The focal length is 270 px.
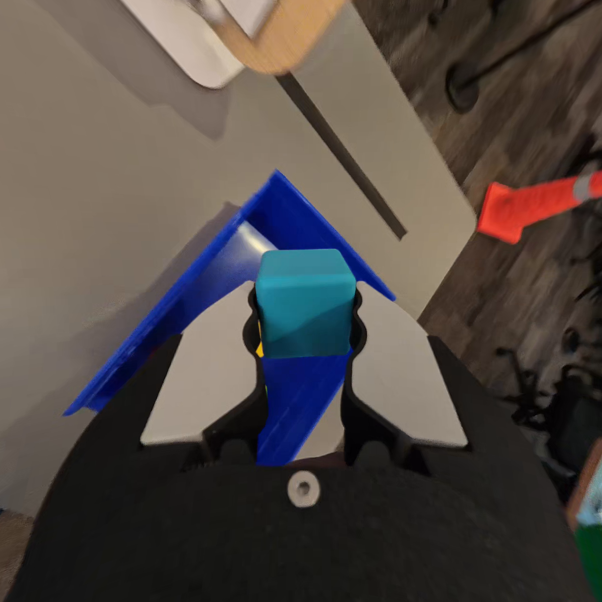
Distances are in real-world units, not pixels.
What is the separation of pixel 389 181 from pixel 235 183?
0.259 meters

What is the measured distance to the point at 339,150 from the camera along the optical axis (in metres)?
0.406

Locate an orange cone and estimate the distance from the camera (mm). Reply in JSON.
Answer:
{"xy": [539, 203], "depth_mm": 1352}

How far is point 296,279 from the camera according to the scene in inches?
4.27

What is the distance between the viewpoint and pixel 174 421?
6.5 cm

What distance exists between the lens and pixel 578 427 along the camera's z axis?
4.468ft

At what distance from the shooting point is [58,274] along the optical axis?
28.4 centimetres

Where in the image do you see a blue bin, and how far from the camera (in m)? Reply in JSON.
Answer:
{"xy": [229, 261], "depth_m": 0.353}

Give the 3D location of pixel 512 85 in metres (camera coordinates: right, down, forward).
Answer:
(1.298, -1.327, 1.620)

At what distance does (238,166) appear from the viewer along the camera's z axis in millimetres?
348

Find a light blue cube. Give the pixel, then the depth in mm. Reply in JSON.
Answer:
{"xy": [304, 303], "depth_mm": 111}

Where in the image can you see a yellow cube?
(260, 347)

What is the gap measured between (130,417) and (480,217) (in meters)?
1.943

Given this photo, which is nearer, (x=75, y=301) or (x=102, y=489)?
(x=102, y=489)

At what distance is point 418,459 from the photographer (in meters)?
0.059

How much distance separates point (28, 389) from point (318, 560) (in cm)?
37.6

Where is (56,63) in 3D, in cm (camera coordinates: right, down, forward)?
(-24.0, -23.3, 26.9)

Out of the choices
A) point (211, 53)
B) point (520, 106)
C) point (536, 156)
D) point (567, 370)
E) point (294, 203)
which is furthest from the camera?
point (536, 156)

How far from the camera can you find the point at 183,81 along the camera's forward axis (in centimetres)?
31.5

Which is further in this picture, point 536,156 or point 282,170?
point 536,156
